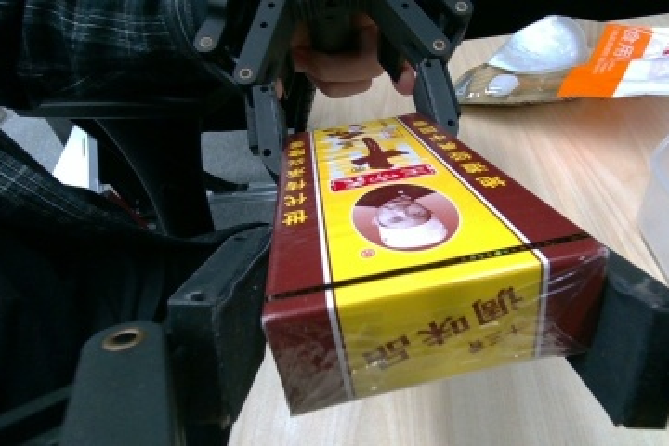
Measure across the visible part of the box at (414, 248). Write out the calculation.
Actual size ~ 6.2 cm
Edge pixels: (269, 280), (561, 216)
Size in the image = sqrt((561 - 269)**2 + (280 - 216)**2) = 299 px
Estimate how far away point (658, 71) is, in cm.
28.0
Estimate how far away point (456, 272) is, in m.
0.074
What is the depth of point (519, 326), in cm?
8.1
